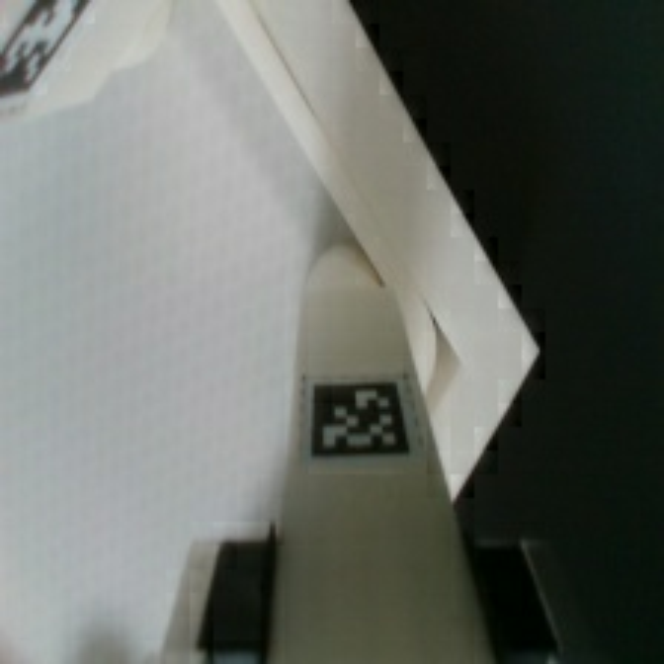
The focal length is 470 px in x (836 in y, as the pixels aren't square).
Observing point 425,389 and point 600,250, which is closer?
point 425,389

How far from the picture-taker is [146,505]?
195mm

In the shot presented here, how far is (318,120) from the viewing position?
0.15 m

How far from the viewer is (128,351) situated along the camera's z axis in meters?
0.18

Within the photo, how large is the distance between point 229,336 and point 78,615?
9.8 centimetres

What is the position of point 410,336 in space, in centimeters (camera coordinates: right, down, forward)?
(2.6, 0.2, 16.2)

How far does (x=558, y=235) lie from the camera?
18.9cm

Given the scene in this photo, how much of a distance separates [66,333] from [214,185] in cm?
6.6

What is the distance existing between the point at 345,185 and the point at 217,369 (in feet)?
0.23

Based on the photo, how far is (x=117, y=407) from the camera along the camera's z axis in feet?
0.61

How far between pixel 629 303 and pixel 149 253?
7.66 inches

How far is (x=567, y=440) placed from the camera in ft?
0.68

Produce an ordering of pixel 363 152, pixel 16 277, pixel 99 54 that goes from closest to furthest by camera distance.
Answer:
pixel 99 54 → pixel 363 152 → pixel 16 277

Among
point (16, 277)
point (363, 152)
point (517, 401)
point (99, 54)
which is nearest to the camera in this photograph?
point (99, 54)

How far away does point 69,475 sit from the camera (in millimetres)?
191

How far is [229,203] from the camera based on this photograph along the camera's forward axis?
0.579 ft

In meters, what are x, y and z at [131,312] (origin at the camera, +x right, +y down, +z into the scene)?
(-0.079, -0.003, 0.181)

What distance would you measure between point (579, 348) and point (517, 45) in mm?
77

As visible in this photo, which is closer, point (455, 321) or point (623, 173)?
point (455, 321)

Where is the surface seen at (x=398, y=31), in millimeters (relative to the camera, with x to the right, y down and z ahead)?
(22, -61, 171)

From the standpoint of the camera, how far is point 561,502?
211 mm

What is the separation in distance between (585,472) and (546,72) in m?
0.10

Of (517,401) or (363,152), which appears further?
(517,401)
